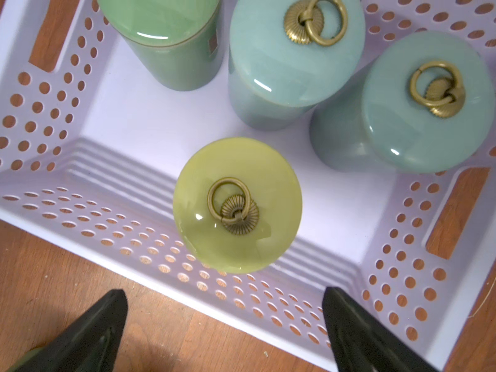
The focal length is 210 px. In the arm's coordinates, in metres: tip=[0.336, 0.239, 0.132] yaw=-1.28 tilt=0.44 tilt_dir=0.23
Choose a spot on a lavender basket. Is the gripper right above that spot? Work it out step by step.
Lavender basket: at (18, 128)
Going straight down, the gripper lands at: (226, 272)
Gap right in the image ~ -0.149 m
Gap up in the image ~ 0.085 m
Image right, in the arm's axes = (cos(yaw), sin(yaw)) = (cos(-1.28), sin(-1.28)) = (0.287, -0.958)
Image up, in the arm's axes = (-sin(yaw), cos(yaw)) = (0.958, 0.287)
Move = gap right * image right + gap up * image up = -0.149 * (0.287, -0.958) + 0.085 * (0.958, 0.287) = (0.039, 0.167) m
New position = tip + move = (0.336, 0.239) + (0.039, 0.167) = (0.375, 0.406) m
Length of the move = sqrt(0.039**2 + 0.167**2) = 0.171 m
Lined up (within 0.02 m)? 0.171 >= 0.02, so no
